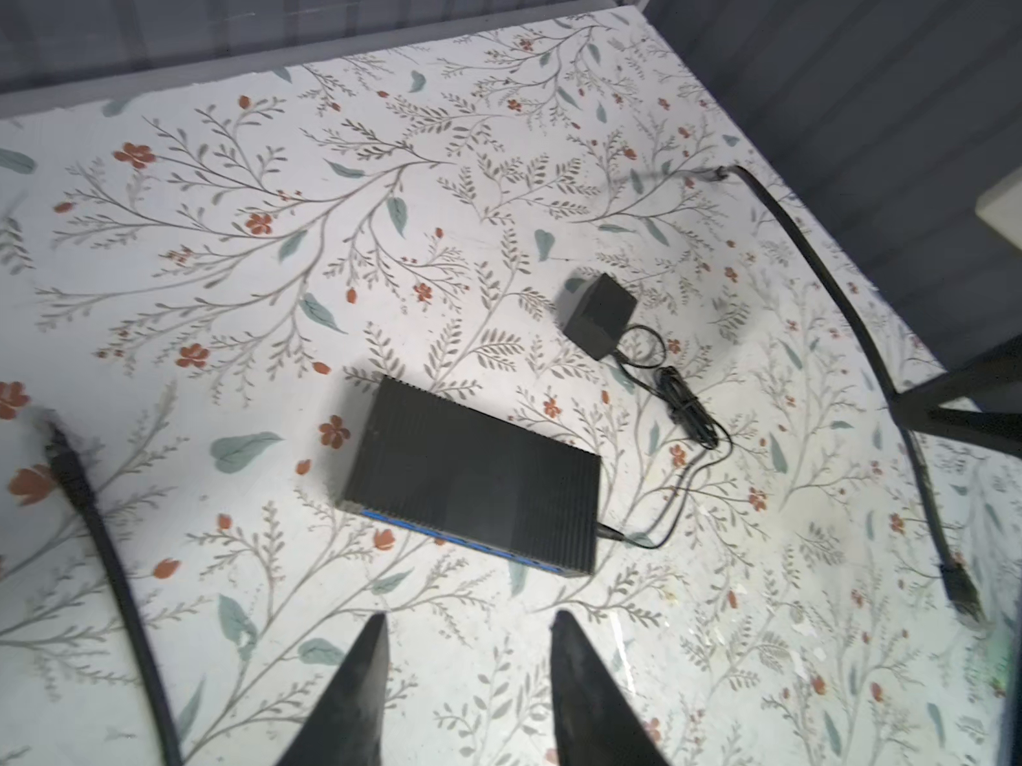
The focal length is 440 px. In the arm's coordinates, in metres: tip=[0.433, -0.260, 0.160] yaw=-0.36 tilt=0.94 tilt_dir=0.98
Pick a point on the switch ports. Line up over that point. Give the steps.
Switch ports: at (456, 537)
Where the gripper would land: (380, 622)
Offset right in the image ≈ 0.032 m
Offset up in the image ≈ 0.036 m
Image right, in the arm's axes = (cos(yaw), sin(yaw)) = (cos(-0.36), sin(-0.36)) = (0.936, -0.352)
Image up, in the arm's axes = (-sin(yaw), cos(yaw)) = (0.352, 0.936)
Move = offset right × image right + offset up × image up = 0.032 × (0.936, -0.352) + 0.036 × (0.352, 0.936) = (0.043, 0.022) m
Goal = tip + move = (0.433, -0.260) + (0.043, 0.022) = (0.476, -0.238) m
Distance to move = √(0.043² + 0.022²) = 0.048 m
Lined up before moving (within 0.02 m)? 0.048 ≥ 0.02, so no
